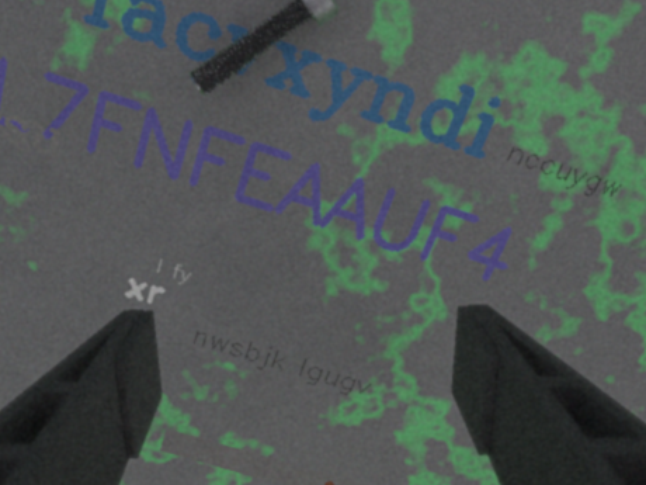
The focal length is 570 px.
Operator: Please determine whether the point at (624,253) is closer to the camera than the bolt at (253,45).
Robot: no
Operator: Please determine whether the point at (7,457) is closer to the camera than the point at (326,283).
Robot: yes
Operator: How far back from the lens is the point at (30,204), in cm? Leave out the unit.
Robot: 12.6
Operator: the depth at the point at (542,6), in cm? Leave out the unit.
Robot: 11.8
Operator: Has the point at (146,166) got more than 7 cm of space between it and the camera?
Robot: yes
